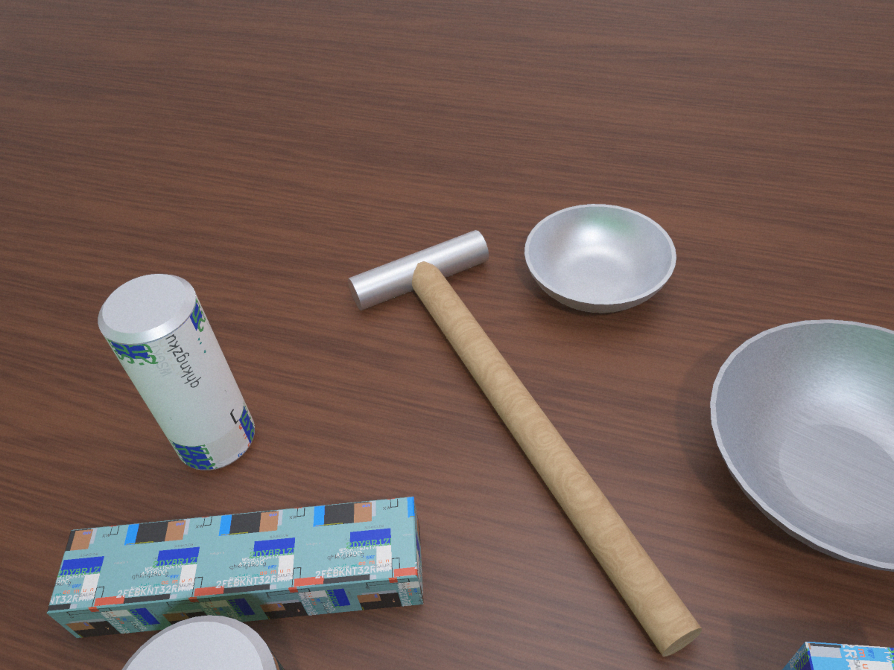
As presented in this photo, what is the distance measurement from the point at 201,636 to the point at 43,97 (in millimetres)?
756

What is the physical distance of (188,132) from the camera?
765mm

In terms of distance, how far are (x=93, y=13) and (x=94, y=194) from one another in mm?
415

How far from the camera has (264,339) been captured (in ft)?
1.851

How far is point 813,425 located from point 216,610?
0.379 m

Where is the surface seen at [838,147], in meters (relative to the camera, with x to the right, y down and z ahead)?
(0.355, -0.170, 0.674)

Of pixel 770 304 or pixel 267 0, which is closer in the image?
pixel 770 304

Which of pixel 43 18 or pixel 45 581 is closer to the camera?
pixel 45 581

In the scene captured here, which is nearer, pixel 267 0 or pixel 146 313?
pixel 146 313

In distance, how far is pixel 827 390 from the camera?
0.482m

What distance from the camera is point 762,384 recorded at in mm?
478

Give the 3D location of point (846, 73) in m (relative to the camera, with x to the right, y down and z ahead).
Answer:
(0.406, -0.266, 0.755)

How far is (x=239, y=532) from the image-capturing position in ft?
1.362

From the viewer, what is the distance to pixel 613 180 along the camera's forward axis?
66.4cm

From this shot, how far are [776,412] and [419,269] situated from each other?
269 millimetres

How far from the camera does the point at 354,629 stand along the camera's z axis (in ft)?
1.354

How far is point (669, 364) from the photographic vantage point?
0.522 metres
